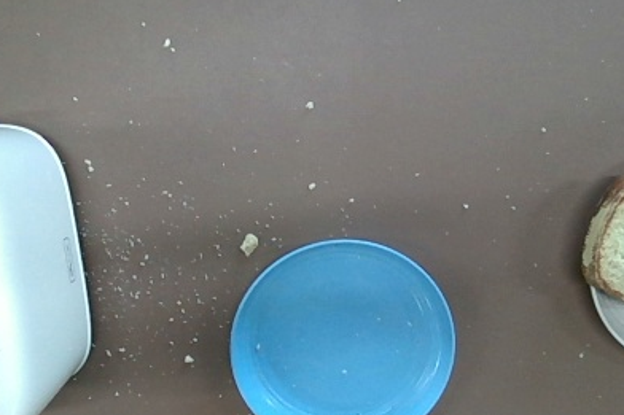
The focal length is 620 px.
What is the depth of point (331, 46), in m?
0.518
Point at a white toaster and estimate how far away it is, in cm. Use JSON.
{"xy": [11, 252], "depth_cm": 40.4}
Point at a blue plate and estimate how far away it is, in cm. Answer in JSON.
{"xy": [343, 344], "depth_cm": 56.1}
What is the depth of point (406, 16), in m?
0.513
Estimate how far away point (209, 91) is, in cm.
52.5
